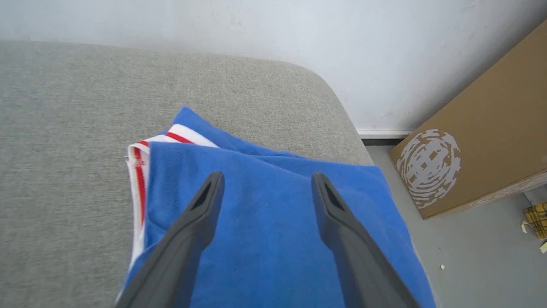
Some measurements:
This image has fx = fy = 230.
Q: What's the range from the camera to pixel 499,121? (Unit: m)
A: 0.484 metres
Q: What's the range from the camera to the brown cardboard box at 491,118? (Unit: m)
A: 0.498 metres
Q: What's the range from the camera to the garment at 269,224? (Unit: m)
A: 0.152 metres
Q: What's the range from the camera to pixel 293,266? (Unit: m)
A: 0.144 metres
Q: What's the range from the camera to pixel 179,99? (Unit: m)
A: 0.227 metres
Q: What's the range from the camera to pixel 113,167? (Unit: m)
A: 0.166 metres
